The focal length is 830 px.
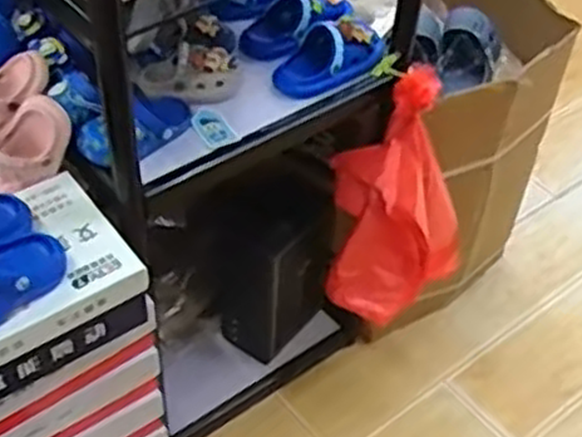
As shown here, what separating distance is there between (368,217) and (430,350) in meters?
0.52

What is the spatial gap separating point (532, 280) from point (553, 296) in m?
0.06

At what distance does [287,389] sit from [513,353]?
489mm

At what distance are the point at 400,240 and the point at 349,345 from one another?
0.45 m

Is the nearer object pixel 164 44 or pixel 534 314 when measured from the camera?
pixel 164 44

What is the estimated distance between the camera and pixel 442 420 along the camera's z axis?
1633 mm

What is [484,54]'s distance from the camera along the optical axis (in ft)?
5.08

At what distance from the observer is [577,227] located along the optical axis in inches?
80.76

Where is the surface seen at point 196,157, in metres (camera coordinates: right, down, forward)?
(-0.130, -0.083, 1.129)

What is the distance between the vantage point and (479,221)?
1.65 metres

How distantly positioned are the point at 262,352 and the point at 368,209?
48.0 cm

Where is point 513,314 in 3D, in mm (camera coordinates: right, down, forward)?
(487, 211, 1830)

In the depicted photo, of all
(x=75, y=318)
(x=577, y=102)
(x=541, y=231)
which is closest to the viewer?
(x=75, y=318)

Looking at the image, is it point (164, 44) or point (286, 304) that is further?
point (286, 304)

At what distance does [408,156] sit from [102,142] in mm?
491

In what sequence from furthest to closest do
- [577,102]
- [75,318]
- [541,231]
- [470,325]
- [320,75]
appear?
[577,102]
[541,231]
[470,325]
[320,75]
[75,318]

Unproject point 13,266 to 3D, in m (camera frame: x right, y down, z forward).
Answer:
(-0.324, 0.056, 0.946)

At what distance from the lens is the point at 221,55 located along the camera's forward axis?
1.19 metres

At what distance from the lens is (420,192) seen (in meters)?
1.36

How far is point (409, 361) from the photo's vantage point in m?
1.75

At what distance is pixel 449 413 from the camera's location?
1.64m

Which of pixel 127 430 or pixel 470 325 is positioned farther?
pixel 470 325

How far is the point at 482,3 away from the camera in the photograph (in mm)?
1717
